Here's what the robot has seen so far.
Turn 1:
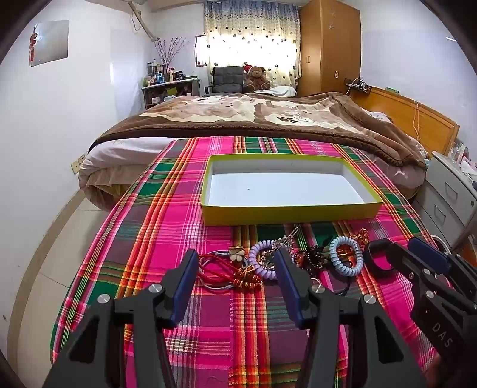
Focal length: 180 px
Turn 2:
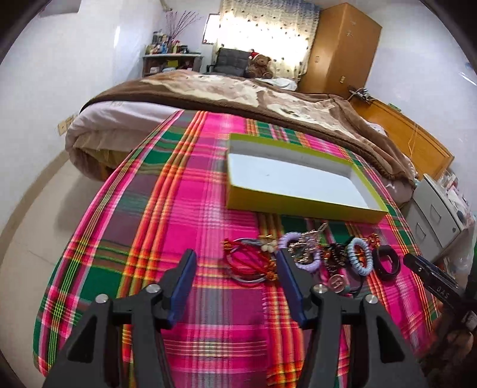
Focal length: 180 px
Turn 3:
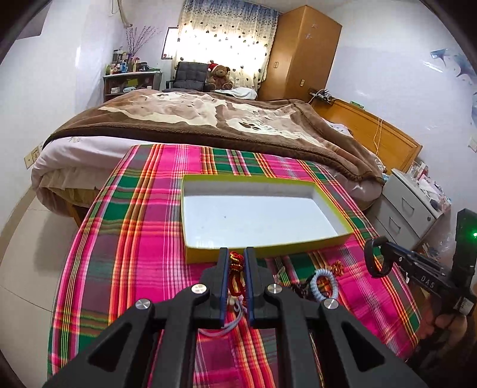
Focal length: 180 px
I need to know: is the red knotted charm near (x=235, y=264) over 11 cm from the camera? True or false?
True
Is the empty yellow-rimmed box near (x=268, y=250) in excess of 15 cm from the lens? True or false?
True
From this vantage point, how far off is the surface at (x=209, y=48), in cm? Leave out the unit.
184
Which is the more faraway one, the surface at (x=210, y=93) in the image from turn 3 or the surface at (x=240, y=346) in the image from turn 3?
surface at (x=210, y=93) in the image from turn 3
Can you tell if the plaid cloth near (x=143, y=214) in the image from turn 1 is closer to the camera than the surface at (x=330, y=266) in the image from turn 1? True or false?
False
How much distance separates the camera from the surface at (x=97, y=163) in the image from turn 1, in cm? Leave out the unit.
56
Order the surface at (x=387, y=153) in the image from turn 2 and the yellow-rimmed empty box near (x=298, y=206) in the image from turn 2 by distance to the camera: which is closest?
yellow-rimmed empty box near (x=298, y=206) in the image from turn 2
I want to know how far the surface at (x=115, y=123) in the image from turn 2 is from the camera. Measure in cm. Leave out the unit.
47
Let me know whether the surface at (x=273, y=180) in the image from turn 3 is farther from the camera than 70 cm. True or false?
False
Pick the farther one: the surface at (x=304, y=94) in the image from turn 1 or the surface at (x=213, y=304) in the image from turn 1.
surface at (x=304, y=94) in the image from turn 1
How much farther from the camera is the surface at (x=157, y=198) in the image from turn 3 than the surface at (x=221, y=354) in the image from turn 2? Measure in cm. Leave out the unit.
18
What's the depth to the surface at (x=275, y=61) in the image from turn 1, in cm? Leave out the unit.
200
